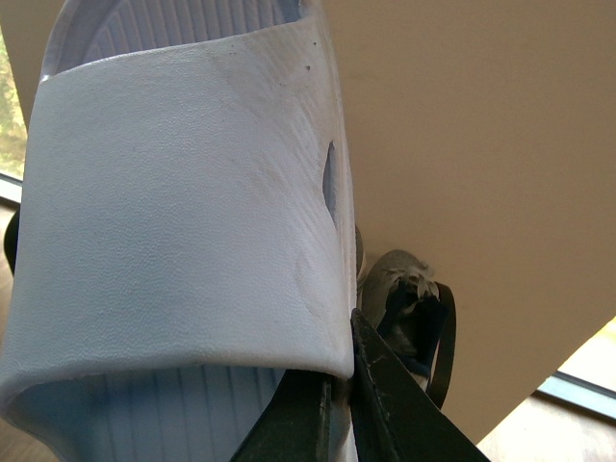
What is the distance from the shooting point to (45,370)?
66 mm

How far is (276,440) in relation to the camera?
5.9 cm

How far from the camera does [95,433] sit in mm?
102

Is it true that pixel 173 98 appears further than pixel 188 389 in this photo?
No

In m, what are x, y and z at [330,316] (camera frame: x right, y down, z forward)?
(0.004, 0.016, 0.075)

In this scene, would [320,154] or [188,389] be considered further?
[188,389]

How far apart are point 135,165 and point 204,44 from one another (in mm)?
28

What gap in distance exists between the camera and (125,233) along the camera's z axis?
0.224ft

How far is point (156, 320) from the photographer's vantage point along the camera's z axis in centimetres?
6.3

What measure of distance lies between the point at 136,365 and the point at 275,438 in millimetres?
25

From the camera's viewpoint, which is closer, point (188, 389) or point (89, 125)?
point (89, 125)

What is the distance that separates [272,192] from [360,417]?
0.047 m

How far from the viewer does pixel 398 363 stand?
0.075 meters

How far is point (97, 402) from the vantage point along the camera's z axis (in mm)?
104

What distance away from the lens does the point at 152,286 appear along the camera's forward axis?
0.065 meters

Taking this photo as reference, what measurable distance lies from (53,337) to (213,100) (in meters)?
0.052

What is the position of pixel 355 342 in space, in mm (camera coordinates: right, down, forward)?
(10, 22, 78)

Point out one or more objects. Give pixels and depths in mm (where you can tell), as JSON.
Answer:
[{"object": "sneaker", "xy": [390, 279]}, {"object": "matching slipper", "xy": [182, 212], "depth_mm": 68}]
